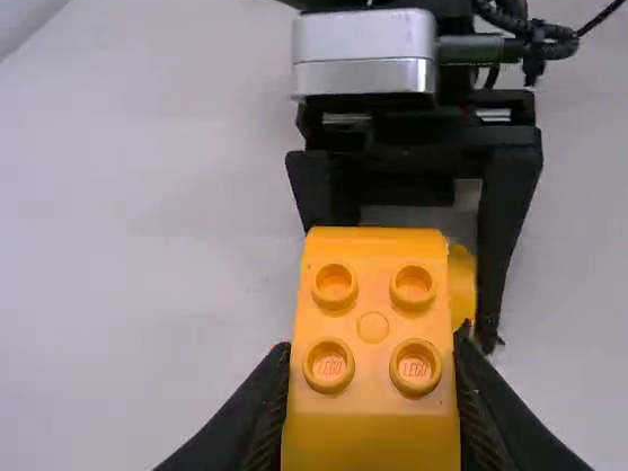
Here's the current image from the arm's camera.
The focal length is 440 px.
**Question:** Distance of the yellow block located at column 372, row 389 from the gripper fingertips?
**Answer:** 1.1 centimeters

